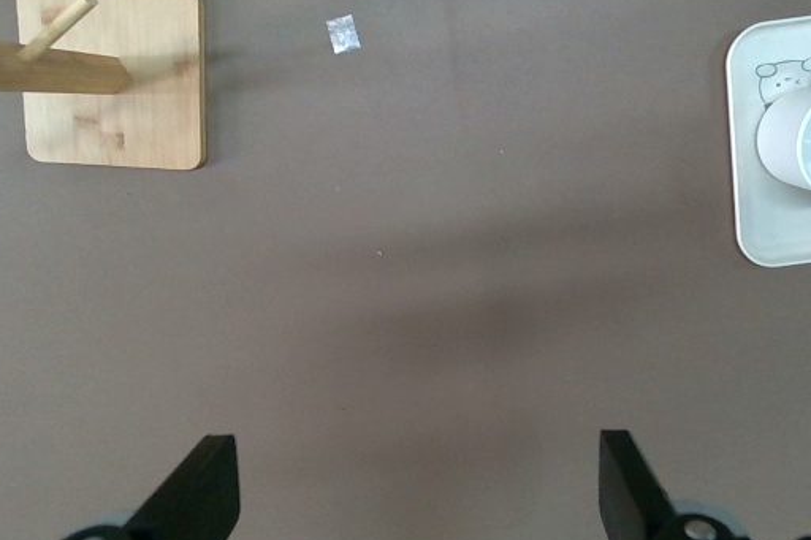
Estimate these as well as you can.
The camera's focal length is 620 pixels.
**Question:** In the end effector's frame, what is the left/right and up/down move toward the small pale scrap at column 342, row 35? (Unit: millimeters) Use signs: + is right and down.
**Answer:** -96, -187

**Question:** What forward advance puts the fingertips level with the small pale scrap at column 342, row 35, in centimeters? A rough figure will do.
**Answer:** 40

